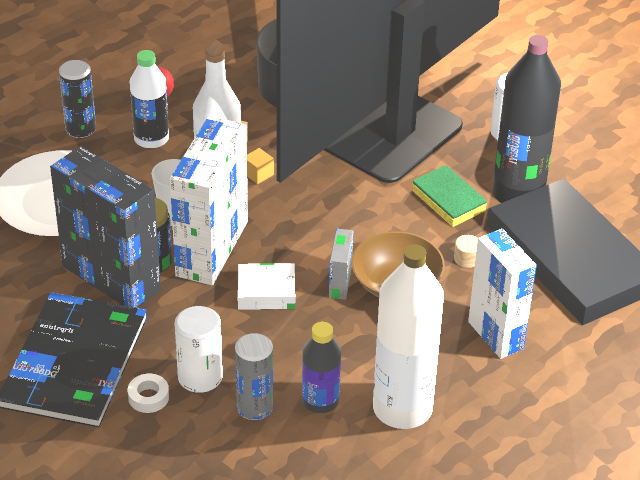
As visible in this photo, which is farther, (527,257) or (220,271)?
(220,271)

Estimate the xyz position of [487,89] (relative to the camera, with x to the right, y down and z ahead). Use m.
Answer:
(0.301, -0.270, 2.962)

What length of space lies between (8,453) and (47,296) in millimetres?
314

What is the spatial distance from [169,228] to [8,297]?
0.272 meters

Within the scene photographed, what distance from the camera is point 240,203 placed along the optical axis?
2.627 meters

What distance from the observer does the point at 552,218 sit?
2.653 m

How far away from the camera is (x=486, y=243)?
2.406m

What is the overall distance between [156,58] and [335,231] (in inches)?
22.08

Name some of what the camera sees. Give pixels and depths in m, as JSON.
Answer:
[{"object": "monitor", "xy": [362, 73], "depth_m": 2.675}]

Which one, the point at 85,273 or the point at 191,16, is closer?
the point at 85,273

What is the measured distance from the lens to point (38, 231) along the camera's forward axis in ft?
8.668

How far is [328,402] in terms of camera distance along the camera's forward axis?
2.385 metres

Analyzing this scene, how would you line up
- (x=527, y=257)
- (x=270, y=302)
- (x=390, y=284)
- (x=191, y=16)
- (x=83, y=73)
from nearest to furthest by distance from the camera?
(x=390, y=284) < (x=527, y=257) < (x=270, y=302) < (x=83, y=73) < (x=191, y=16)

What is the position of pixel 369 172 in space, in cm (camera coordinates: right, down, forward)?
(8.3, -11.4, 277.8)

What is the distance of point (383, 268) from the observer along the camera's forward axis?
8.575 feet

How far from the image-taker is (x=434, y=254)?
2594 millimetres

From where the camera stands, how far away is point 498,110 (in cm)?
281.1

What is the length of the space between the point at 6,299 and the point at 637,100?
1175 mm
